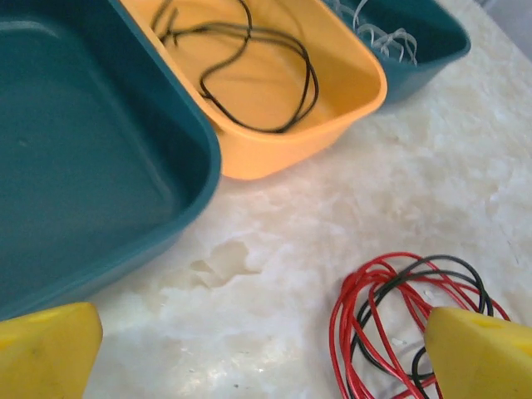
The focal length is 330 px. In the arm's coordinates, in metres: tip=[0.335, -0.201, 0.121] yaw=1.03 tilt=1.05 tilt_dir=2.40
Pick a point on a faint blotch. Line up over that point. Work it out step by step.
Faint blotch: at (220, 258)
Going straight down, the gripper lands at: (199, 361)
Error right in the image ≈ 0.008 m
Error up in the image ≈ 0.061 m
Image right, in the arm's axes = (cos(yaw), sin(yaw)) = (cos(1.03), sin(1.03)) = (0.515, 0.857)
Image up, in the arm's axes = (-sin(yaw), cos(yaw)) = (-0.857, 0.515)
Move = error right · image right + error up · image up = 0.008 · (0.515, 0.857) + 0.061 · (-0.857, 0.515) = (-0.048, 0.038) m
Goal = tip + move = (0.335, -0.201) + (-0.048, 0.038) = (0.287, -0.163) m
Length of the move = √((-0.048)² + 0.038²) = 0.061 m
Lined up before the move (within 0.02 m)? 0.061 ≥ 0.02, so no
